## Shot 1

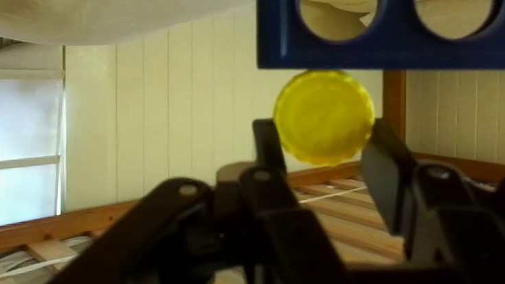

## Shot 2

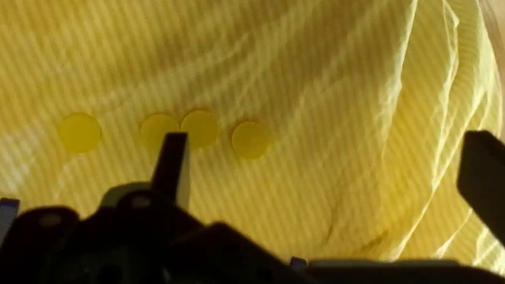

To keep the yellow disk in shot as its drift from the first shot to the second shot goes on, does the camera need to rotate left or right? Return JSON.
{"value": "left"}
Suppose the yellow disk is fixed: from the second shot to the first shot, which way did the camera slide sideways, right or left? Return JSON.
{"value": "left"}
